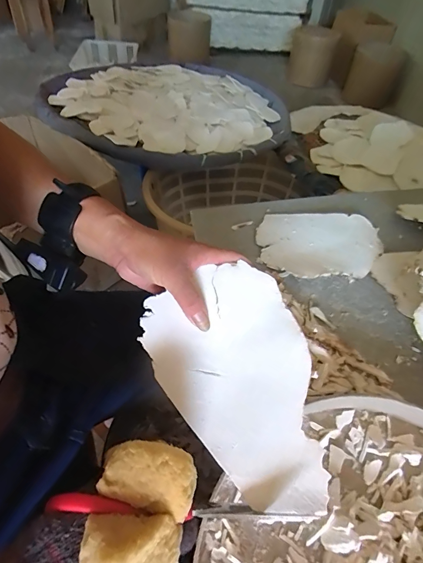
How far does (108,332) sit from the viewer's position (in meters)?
0.460

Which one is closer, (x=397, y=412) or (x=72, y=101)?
(x=397, y=412)

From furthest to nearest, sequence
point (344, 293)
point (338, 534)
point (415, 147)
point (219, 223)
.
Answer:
point (415, 147) → point (219, 223) → point (344, 293) → point (338, 534)

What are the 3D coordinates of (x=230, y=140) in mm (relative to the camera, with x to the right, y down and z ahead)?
(69, -504, 1247)

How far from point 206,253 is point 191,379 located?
116 millimetres

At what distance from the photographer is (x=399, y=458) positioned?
1.093ft

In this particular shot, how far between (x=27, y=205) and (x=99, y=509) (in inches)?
10.63

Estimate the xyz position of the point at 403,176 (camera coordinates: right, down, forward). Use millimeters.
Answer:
(575, -316, 1049)

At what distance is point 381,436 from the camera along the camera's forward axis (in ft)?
1.152

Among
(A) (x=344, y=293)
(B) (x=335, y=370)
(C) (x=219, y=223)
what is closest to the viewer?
(B) (x=335, y=370)

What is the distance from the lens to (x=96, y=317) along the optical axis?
1.511 ft

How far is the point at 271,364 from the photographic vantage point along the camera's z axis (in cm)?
31.2

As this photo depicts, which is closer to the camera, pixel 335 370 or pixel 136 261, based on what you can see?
pixel 136 261

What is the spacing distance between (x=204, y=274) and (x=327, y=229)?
28.7 cm

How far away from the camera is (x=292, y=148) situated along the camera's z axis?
49.52 inches

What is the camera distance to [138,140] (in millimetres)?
1141

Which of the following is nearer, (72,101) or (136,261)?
(136,261)

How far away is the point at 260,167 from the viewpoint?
135.0cm

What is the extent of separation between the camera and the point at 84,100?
50.57 inches

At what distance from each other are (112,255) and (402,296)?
0.385 metres

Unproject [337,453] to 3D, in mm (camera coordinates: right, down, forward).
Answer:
(122, 167, 338)

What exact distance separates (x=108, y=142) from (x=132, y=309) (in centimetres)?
75.6

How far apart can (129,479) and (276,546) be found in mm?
165
